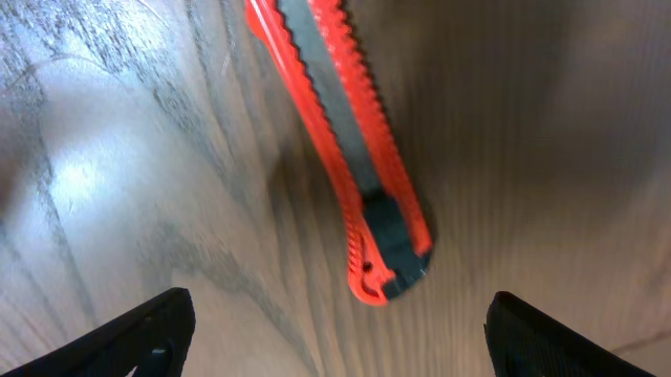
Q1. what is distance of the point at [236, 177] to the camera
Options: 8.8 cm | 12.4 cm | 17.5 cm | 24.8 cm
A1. 12.4 cm

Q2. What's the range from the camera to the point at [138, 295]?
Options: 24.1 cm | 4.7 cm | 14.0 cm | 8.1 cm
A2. 14.0 cm

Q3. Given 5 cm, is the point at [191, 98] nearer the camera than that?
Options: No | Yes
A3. No

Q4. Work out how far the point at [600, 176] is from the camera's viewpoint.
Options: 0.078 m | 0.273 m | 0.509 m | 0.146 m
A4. 0.146 m

